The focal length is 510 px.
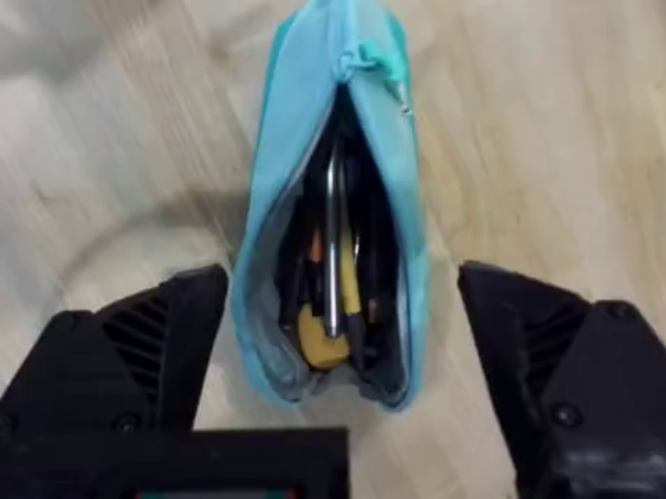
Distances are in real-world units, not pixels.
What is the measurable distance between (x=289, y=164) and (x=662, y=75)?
11.69 inches

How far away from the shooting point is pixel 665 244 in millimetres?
382

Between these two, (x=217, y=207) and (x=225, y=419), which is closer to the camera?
(x=217, y=207)

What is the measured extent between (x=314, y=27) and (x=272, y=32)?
5.9 cm

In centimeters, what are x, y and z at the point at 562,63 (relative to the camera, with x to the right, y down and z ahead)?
(15.6, -12.7, 34.1)

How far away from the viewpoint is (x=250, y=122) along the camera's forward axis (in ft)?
1.01

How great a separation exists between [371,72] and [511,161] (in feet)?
0.54

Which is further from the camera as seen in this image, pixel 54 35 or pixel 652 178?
pixel 652 178

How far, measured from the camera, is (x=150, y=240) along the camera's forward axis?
0.31 metres

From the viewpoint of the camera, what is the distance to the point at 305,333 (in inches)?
11.90

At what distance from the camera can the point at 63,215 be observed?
295 millimetres

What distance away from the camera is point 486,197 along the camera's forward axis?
0.35 m

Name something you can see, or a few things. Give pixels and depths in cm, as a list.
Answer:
- bag [286, 153]: 24.0 cm

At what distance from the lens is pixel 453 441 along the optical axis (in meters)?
0.37

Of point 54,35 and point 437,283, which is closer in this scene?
point 54,35

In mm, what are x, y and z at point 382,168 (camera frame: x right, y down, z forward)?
(22, -37, 228)

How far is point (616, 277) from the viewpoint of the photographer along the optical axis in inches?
14.88

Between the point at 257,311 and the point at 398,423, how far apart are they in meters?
0.16
